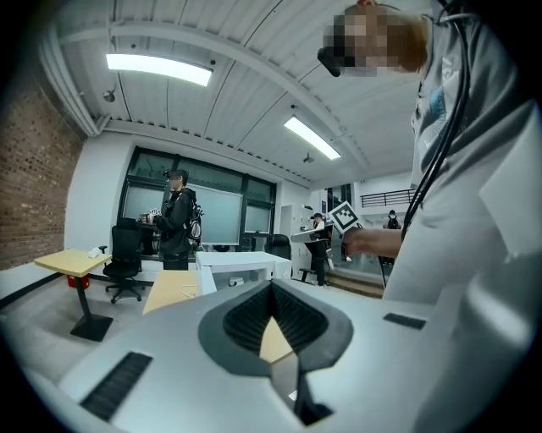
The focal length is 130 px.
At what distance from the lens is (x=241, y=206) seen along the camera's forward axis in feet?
10.302

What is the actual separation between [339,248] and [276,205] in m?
3.329

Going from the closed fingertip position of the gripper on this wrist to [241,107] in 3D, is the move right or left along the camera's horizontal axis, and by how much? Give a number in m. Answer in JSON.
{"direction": "left", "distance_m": 0.436}

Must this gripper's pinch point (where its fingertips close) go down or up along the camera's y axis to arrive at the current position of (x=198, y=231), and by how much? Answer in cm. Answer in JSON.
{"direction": "down", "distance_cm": 11.4}

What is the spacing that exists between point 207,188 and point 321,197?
3.903 metres

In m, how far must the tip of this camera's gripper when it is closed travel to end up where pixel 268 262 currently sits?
0.550

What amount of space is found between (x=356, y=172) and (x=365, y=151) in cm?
82.9

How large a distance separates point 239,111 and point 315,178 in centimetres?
305.8

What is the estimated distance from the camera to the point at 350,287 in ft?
7.563

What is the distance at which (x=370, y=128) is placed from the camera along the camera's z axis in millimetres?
1570

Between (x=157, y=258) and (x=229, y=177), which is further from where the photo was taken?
(x=229, y=177)

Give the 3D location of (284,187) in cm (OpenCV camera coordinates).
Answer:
(40.7, -81.3, 354.8)

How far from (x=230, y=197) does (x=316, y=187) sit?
2.701 m

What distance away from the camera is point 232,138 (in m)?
2.253

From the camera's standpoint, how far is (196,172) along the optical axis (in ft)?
8.474

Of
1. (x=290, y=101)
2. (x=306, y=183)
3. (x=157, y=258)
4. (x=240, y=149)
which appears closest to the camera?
(x=290, y=101)

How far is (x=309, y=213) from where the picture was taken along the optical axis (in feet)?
11.326

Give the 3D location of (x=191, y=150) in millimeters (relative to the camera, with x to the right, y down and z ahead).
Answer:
(-1571, -1318, 2145)

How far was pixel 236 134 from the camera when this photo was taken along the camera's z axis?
2131mm

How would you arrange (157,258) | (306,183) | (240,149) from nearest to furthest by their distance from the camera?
(157,258), (240,149), (306,183)

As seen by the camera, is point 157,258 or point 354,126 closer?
point 354,126

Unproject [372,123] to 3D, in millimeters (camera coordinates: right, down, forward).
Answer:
(1641, -1506, 1457)

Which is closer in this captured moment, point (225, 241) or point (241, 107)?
point (241, 107)

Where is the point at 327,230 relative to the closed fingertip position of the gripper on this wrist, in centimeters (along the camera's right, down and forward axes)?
(14.4, -1.4, 21.3)

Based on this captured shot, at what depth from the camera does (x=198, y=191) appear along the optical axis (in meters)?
2.561

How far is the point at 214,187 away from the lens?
283.7cm

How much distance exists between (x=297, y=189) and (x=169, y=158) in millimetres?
3462
